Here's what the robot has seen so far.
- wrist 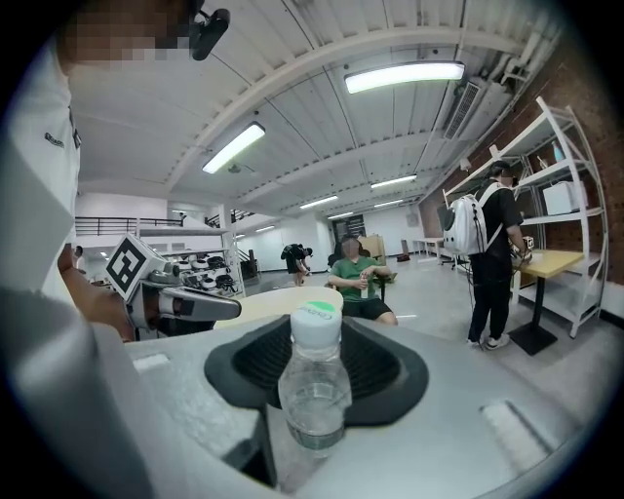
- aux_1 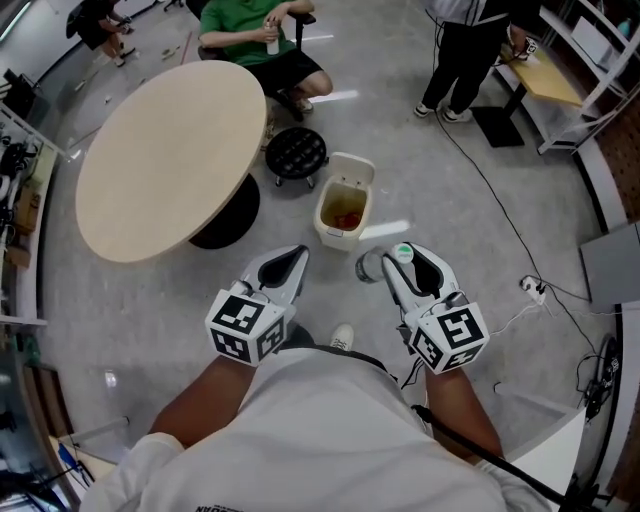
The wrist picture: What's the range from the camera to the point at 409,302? Relative to the camera, the point at 409,302 sits at a depth of 2.06 m.
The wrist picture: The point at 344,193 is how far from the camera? The point at 344,193 lies at roughly 4.48 m from the camera.
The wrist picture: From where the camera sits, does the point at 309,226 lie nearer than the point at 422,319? no
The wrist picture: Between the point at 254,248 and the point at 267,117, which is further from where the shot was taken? Between the point at 267,117 and the point at 254,248, the greater distance from the camera belongs to the point at 254,248.
